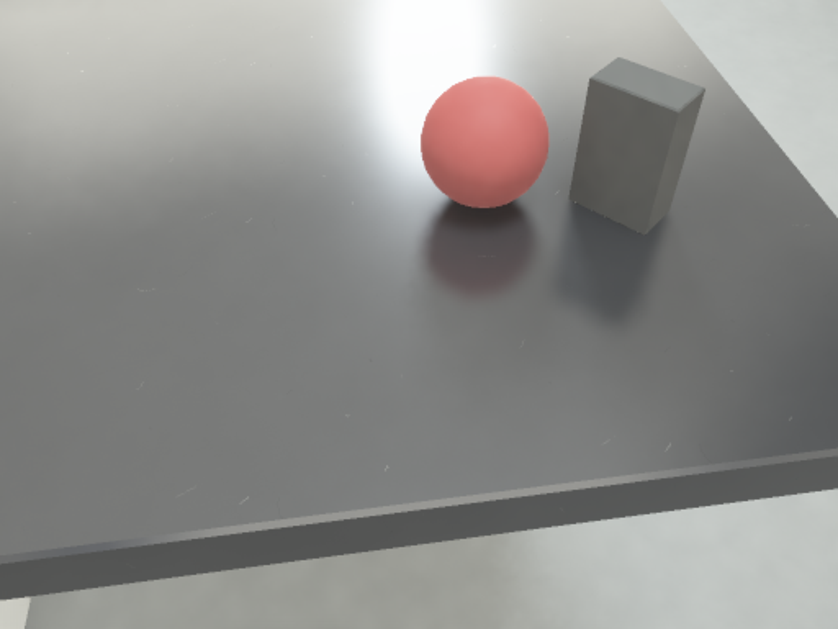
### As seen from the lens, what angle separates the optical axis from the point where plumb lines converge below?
44 degrees

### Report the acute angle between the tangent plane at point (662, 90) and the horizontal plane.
0 degrees

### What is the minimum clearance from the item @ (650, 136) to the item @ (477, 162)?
14 mm

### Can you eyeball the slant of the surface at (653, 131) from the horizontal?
90 degrees

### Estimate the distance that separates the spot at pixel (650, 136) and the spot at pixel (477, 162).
76 mm

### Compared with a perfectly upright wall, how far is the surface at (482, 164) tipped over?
15 degrees

